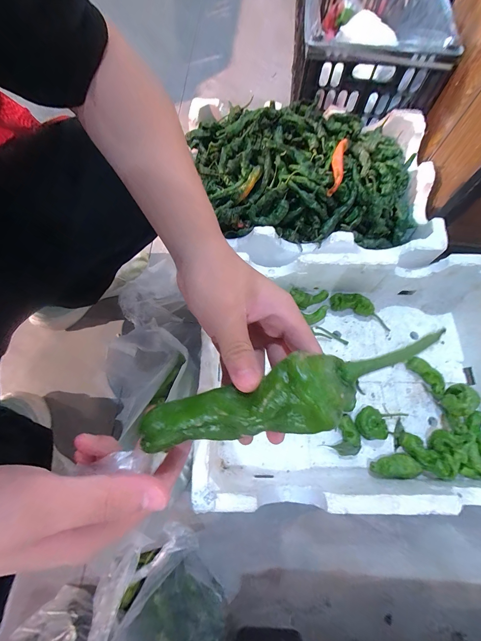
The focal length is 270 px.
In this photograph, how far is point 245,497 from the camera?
0.404 metres

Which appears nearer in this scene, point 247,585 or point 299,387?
point 299,387

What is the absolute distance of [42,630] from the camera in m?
0.442

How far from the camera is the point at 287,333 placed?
198 mm

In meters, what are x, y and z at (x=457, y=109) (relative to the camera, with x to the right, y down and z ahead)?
(0.468, -0.456, 0.592)

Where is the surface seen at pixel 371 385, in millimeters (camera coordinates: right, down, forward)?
(287, 142, 601)

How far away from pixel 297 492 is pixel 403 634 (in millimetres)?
333

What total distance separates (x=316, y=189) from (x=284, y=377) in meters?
0.549

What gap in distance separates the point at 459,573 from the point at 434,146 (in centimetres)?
91.3

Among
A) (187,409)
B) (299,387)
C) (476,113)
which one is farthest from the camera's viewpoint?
(476,113)

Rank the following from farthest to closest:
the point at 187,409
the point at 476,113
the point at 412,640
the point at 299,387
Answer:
the point at 476,113, the point at 412,640, the point at 187,409, the point at 299,387

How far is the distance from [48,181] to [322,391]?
1.440ft

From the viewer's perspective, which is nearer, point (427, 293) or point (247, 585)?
point (247, 585)

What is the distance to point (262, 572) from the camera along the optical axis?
509mm

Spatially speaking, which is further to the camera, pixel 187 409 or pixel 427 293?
pixel 427 293

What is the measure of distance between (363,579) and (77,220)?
79.3 centimetres

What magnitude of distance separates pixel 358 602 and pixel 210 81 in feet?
4.979

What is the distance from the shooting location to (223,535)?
52.7cm

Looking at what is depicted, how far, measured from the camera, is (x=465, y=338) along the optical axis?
2.008ft

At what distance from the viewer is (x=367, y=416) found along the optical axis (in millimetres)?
547

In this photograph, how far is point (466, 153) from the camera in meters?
0.555

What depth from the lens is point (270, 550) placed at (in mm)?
514

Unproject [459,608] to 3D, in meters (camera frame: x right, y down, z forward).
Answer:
(0.397, 0.524, 0.498)
